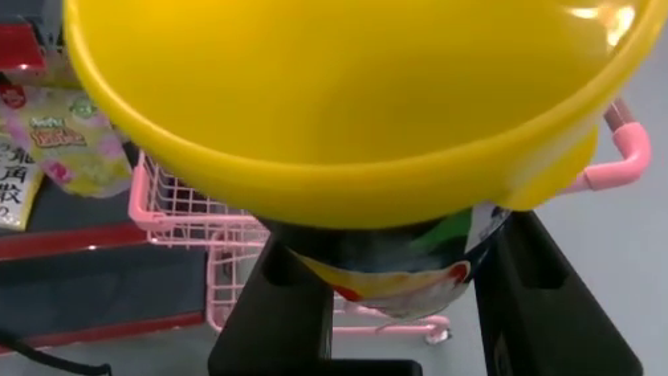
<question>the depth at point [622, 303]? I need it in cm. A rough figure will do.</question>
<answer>135 cm.</answer>
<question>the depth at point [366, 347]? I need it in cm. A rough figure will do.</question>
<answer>116 cm.</answer>
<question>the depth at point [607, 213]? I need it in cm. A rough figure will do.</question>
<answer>150 cm.</answer>
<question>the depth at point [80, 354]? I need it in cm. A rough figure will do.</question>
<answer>108 cm.</answer>
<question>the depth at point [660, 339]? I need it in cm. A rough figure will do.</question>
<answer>131 cm.</answer>
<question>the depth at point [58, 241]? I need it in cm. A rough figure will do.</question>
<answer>76 cm.</answer>
